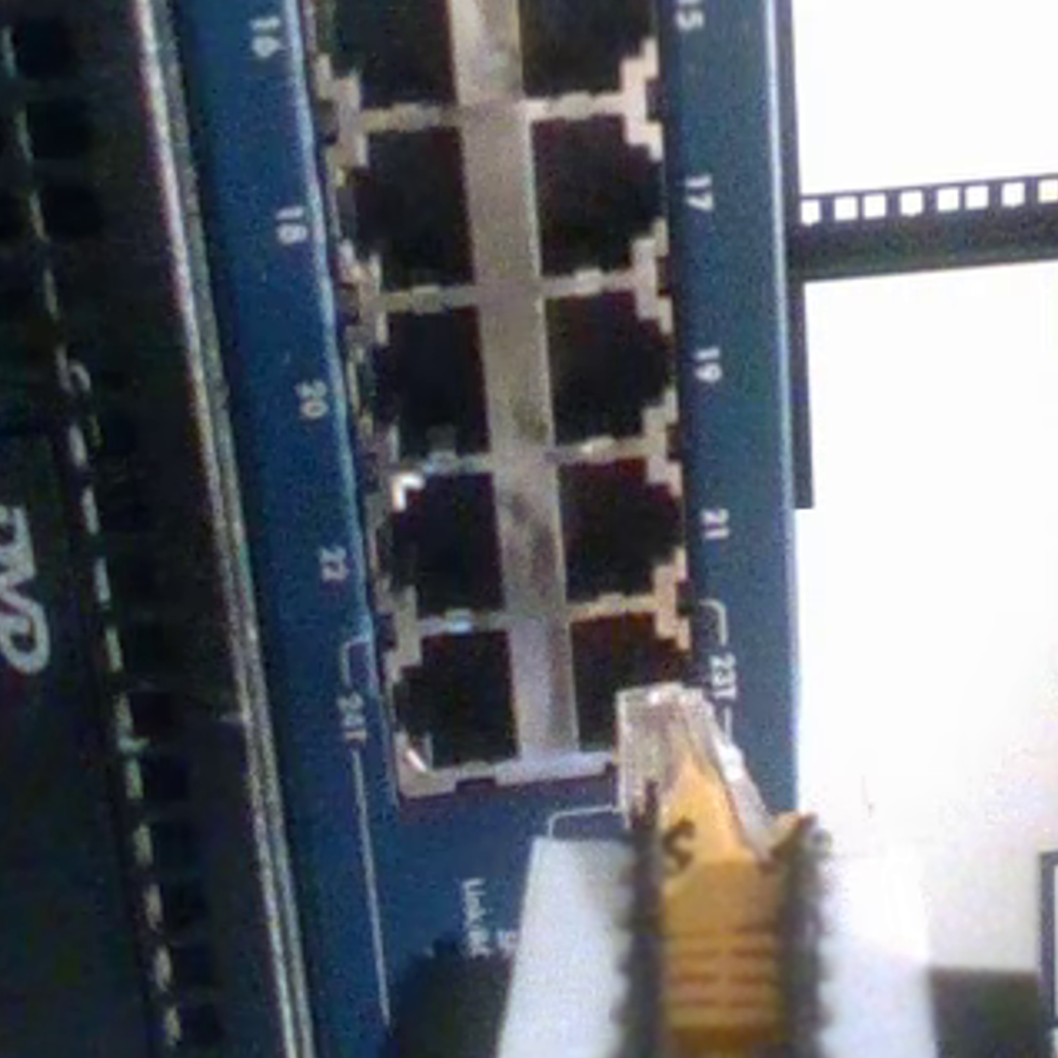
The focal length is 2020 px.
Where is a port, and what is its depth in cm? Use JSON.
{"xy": [610, 370], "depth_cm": 16.6}
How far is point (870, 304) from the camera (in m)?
4.005
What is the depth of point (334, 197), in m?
0.157
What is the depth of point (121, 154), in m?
0.143
